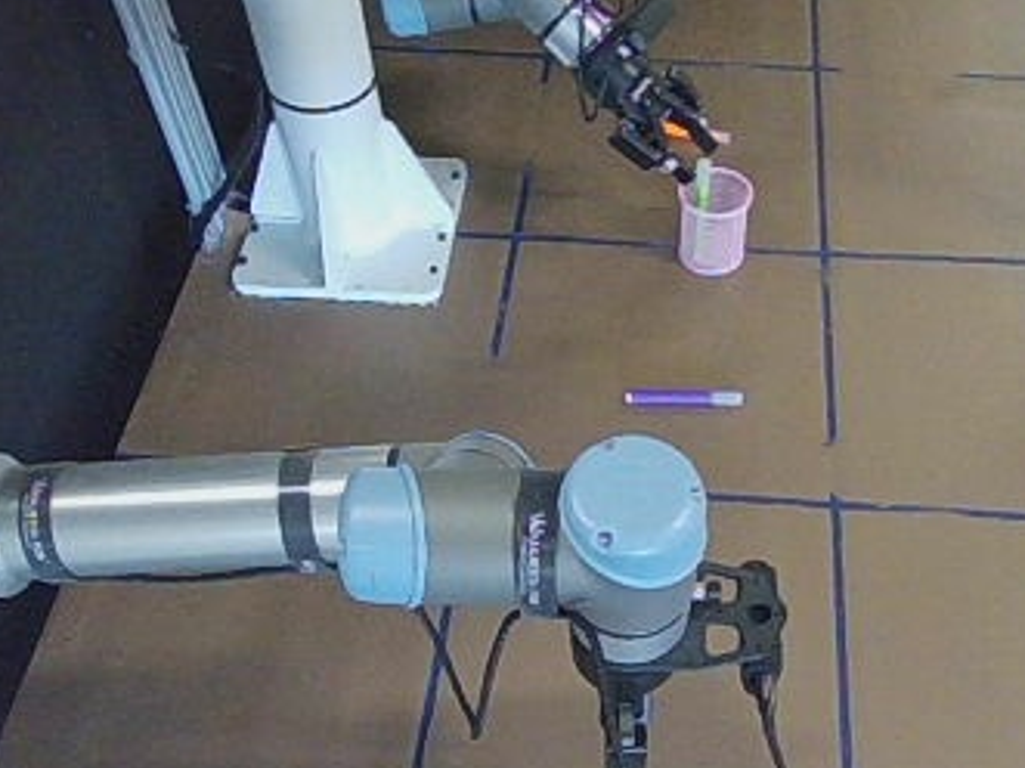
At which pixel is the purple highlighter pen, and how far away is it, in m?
(633, 397), 1.321 m
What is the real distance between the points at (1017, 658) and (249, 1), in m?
1.035
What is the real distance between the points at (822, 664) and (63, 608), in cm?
76.2
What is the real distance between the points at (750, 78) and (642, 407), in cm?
66.5
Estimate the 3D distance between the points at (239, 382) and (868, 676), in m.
0.790
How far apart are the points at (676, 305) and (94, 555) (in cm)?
84.5
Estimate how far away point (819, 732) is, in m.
1.084
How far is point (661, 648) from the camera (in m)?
0.686
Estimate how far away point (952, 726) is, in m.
1.088
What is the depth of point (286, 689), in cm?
111.2
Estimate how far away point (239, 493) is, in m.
0.717
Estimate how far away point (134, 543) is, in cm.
72.0
